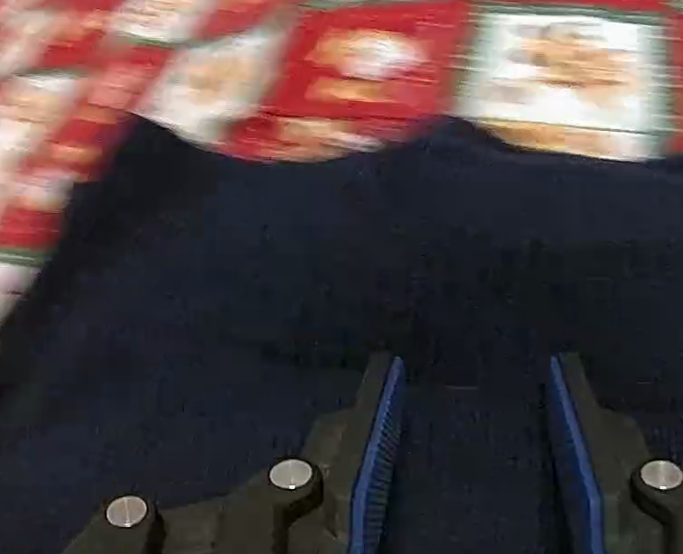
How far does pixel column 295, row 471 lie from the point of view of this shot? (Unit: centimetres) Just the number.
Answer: 8.2
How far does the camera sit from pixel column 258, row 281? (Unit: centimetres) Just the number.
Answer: 16.5
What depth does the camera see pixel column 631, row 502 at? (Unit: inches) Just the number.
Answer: 2.7
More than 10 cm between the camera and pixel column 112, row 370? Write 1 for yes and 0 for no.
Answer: 1
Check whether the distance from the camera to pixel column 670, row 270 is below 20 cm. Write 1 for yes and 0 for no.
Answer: 1
